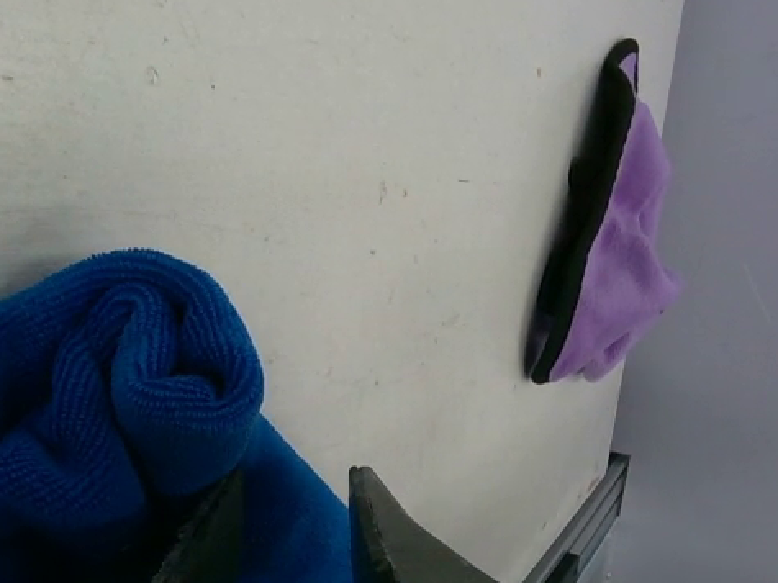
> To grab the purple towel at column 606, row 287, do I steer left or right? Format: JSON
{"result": "right"}
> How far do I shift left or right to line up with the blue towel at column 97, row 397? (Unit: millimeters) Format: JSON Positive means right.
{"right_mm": -31}
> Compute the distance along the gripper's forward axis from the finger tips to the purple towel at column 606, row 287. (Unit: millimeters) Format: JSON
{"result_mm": 190}
